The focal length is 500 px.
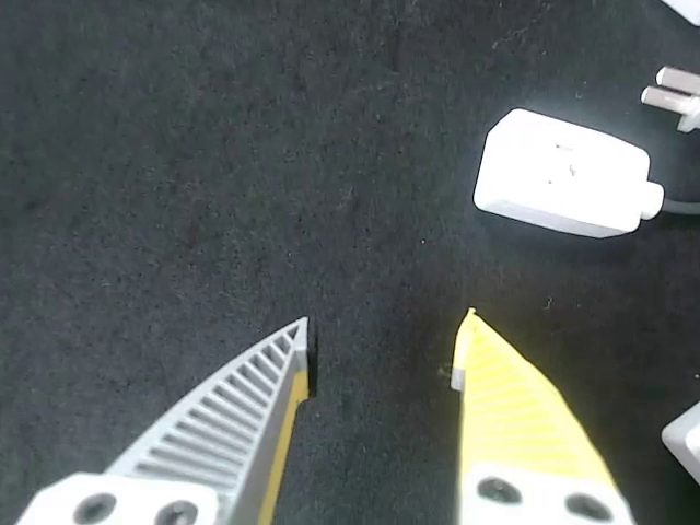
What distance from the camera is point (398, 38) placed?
0.181 meters

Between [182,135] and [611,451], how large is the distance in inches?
7.11

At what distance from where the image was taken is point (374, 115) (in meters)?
0.178

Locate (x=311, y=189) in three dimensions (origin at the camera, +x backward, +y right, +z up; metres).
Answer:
(-0.176, -0.010, 0.023)

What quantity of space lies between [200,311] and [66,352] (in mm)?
49

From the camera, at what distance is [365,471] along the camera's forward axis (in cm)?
16.3

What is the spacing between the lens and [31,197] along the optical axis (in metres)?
0.180

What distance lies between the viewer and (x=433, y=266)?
170 millimetres

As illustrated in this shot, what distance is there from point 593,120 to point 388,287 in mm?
92

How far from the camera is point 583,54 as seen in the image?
0.177m

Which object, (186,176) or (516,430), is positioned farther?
(186,176)

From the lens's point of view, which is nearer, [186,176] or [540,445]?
[540,445]

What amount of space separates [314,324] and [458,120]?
0.088 metres

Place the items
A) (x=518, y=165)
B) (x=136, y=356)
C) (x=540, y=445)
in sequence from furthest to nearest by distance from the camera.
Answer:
(x=136, y=356) > (x=518, y=165) > (x=540, y=445)

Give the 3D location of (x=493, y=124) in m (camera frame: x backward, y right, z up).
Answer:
(-0.175, 0.055, 0.046)

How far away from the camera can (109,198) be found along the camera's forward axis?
17.9 cm

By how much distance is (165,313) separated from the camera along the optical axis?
0.567ft

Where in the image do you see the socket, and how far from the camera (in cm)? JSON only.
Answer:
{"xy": [563, 186], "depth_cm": 15.1}
